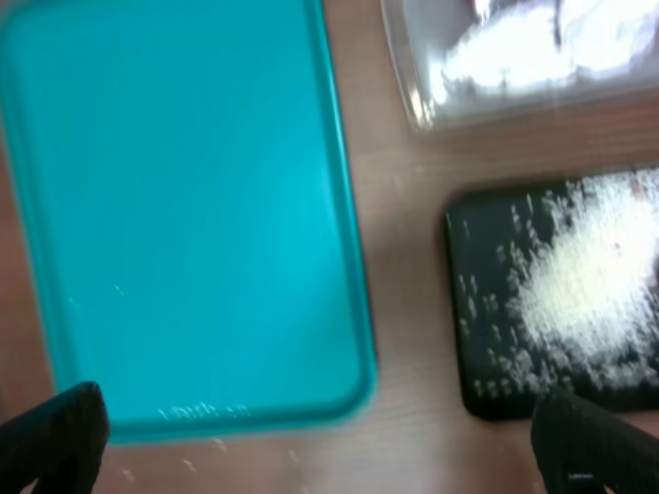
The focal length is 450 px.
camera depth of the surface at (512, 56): 32.6cm
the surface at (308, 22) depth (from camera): 36.8cm
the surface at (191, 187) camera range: 39.5cm
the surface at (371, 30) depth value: 36.6cm
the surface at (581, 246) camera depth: 36.1cm
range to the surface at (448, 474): 39.7cm
